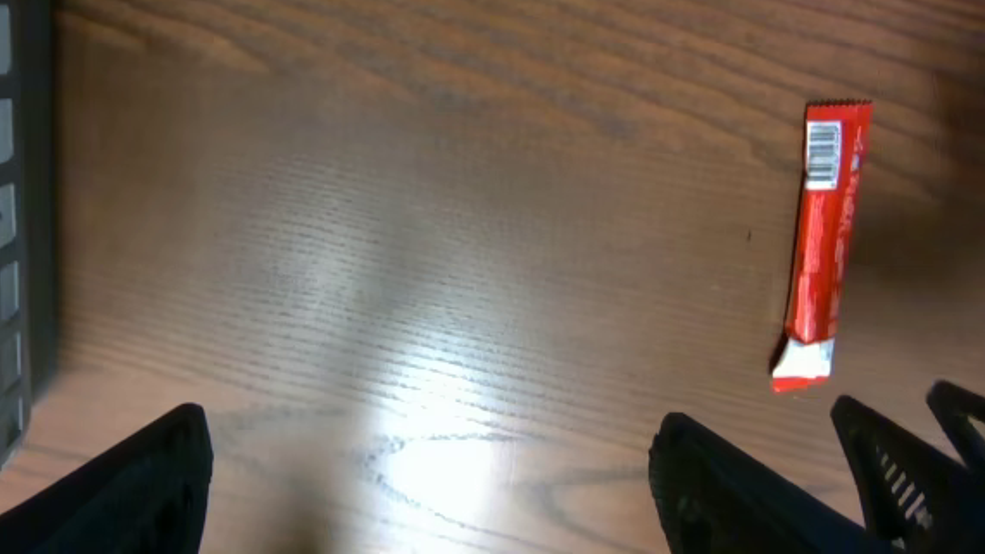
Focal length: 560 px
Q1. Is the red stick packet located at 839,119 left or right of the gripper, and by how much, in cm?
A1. 20 right

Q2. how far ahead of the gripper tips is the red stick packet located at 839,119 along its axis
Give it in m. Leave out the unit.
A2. 0.20

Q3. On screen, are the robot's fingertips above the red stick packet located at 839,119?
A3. no

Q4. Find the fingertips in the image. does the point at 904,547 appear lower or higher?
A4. lower

